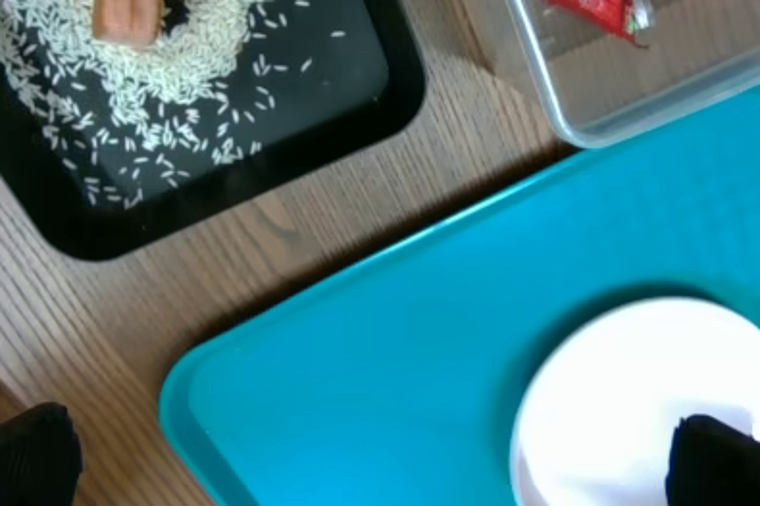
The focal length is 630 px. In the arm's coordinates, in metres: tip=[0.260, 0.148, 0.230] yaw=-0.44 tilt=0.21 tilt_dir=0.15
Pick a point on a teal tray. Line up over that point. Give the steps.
Teal tray: pixel (337, 410)
Going straight down, the gripper lands at: (294, 129)
Gap right in the picture ≈ 0.021 m
Gap up in the picture ≈ -0.173 m
Picture right, in the arm's axes = (cos(yaw), sin(yaw)) = (cos(-0.44), sin(-0.44)) = (0.905, -0.426)
Picture up, in the arm's axes = (-sin(yaw), cos(yaw)) = (0.426, 0.905)
Move = gap right * picture right + gap up * picture up = 0.021 * (0.905, -0.426) + (-0.173) * (0.426, 0.905) = (-0.055, -0.166) m
Target = tip + move = (0.260, 0.148) + (-0.055, -0.166) = (0.205, -0.018) m
Distance to move = sqrt((-0.055)^2 + (-0.166)^2) = 0.175 m
Lined up before moving (within 0.02 m)? 0.175 >= 0.02, so no
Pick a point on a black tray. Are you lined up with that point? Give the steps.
Black tray: pixel (324, 126)
Going straight down, the gripper lands at: (294, 129)
Gap right in the picture ≈ 0.015 m
Gap up in the picture ≈ 0.001 m
Picture right, in the arm's axes = (cos(yaw), sin(yaw)) = (cos(-0.44), sin(-0.44)) = (0.905, -0.426)
Picture up, in the arm's axes = (-sin(yaw), cos(yaw)) = (0.426, 0.905)
Move = gap right * picture right + gap up * picture up = 0.015 * (0.905, -0.426) + 0.001 * (0.426, 0.905) = (0.014, -0.005) m
Target = tip + move = (0.260, 0.148) + (0.014, -0.005) = (0.274, 0.143) m
Distance to move = sqrt(0.014^2 + (-0.005)^2) = 0.015 m
Lined up (within 0.02 m)? 0.015 < 0.02, so yes
